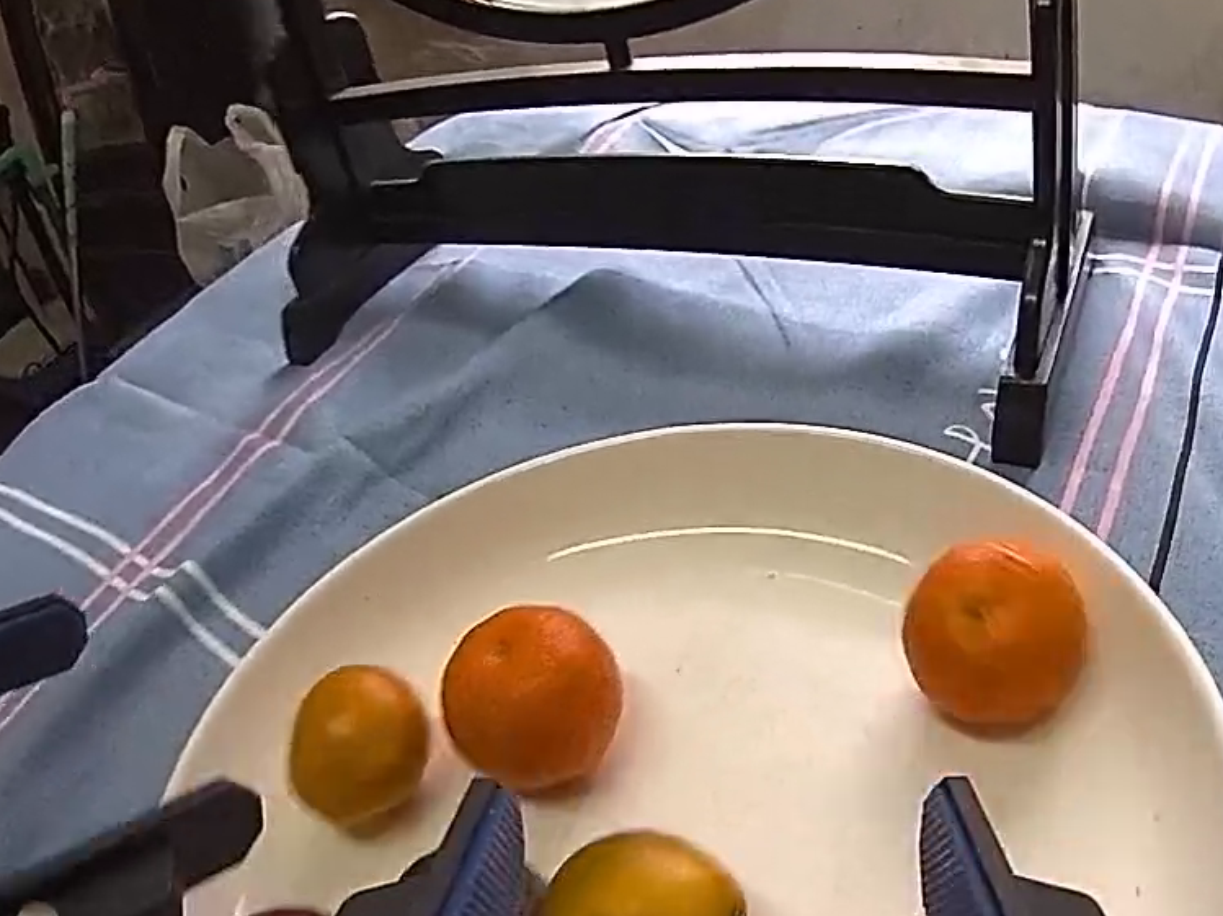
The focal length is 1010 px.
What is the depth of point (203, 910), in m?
0.21
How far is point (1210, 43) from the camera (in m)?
0.81
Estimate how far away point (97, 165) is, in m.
1.40
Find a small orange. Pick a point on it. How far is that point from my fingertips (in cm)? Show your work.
Where the fingertips would meet: pixel (732, 826), depth: about 12.9 cm
Small orange: pixel (995, 626), depth: about 22.3 cm
Forward = object depth - fingertip depth = 22.3 - 12.9 = 9.4 cm
Right of the fingertips: about 6.1 cm
Down from the fingertips: about -1.9 cm
Straight-line distance = sqrt(forward^2 + right^2 + down^2) = sqrt(9.4^2 + 6.1^2 + (-1.9)^2) = 11.4 cm
